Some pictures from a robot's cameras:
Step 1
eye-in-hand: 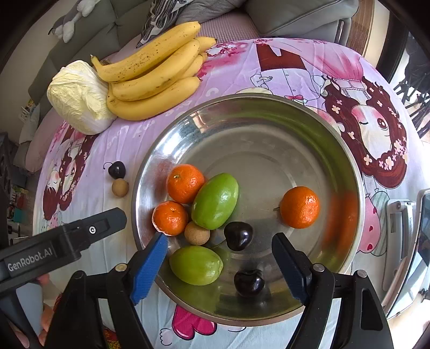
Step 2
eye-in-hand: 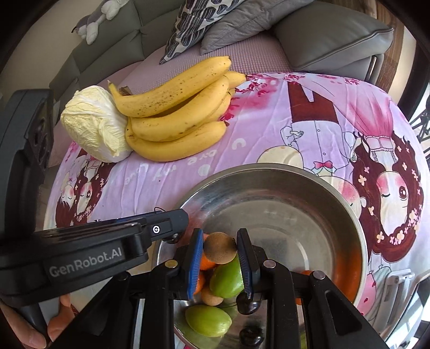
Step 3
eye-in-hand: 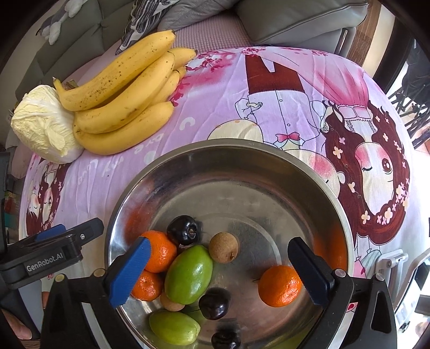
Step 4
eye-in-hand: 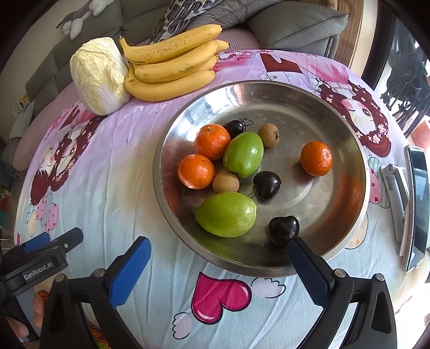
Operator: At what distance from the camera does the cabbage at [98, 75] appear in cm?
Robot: 17.1 cm
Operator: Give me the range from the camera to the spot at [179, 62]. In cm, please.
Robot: 21.0 cm
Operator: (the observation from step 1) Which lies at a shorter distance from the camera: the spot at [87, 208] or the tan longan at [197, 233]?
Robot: the tan longan at [197, 233]
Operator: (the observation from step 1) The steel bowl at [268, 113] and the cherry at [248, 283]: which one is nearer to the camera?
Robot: the cherry
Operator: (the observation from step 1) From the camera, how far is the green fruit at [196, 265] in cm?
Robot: 13.4 cm
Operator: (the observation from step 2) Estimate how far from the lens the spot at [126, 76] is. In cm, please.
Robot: 63.8 cm
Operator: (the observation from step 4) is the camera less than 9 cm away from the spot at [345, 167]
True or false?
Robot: false
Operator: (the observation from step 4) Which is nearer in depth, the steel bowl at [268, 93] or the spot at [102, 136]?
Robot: the steel bowl at [268, 93]
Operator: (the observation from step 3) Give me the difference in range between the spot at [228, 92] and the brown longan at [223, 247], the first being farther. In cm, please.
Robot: 7.0 cm
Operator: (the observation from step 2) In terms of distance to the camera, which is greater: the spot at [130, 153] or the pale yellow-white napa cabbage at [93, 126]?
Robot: the spot at [130, 153]
